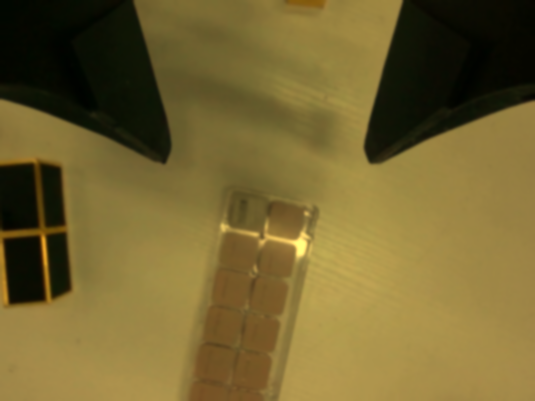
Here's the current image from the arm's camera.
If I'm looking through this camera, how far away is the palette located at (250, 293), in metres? ~0.18 m
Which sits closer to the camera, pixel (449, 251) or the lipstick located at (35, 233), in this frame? The lipstick located at (35, 233)
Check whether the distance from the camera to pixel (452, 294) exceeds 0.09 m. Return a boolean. True
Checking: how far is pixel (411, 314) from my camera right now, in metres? ~0.19 m
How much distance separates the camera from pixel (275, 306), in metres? ~0.18 m
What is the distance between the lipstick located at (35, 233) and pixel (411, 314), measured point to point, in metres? ~0.21 m
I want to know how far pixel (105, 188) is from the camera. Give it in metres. ~0.19 m
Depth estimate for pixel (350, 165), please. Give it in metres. ~0.19 m
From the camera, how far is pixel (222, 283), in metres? ~0.18 m
